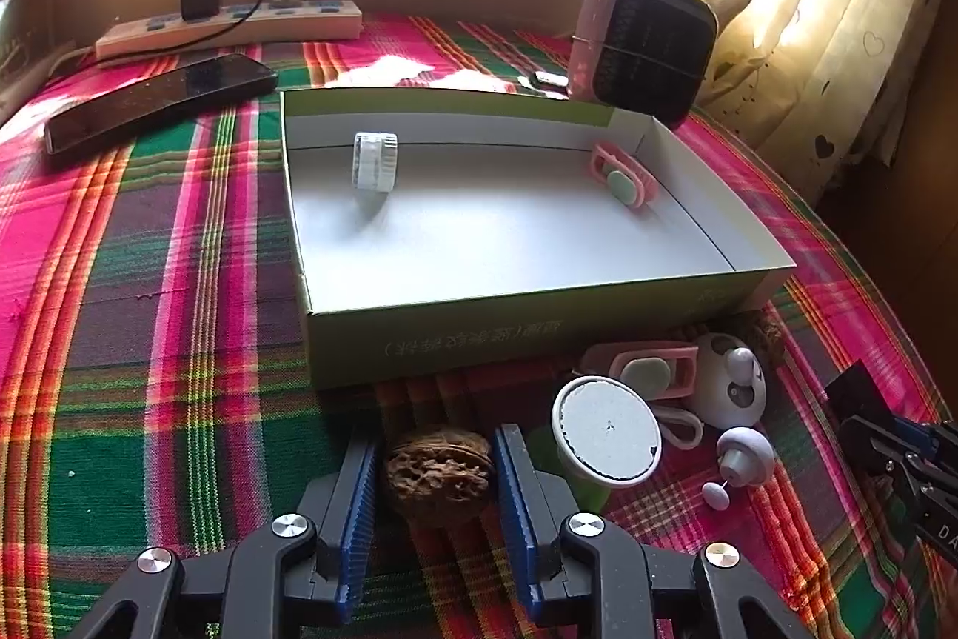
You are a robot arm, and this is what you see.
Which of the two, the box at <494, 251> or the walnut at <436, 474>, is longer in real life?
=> The box.
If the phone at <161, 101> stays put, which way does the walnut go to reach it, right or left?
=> Left.
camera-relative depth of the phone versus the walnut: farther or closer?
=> Farther.
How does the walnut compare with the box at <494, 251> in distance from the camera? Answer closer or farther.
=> Closer.
